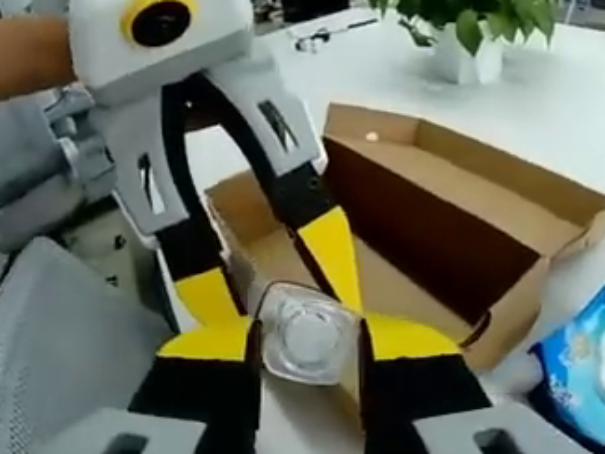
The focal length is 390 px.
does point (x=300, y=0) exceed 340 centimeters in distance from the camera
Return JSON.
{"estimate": false}

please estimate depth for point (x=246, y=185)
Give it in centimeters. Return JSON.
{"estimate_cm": 42.0}

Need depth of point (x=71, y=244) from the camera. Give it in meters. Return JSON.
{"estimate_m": 1.824}

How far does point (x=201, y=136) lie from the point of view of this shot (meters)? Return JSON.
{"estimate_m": 0.784}

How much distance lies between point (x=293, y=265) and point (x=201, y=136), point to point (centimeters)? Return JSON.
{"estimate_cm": 47.7}

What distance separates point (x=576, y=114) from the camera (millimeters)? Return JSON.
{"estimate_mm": 492}

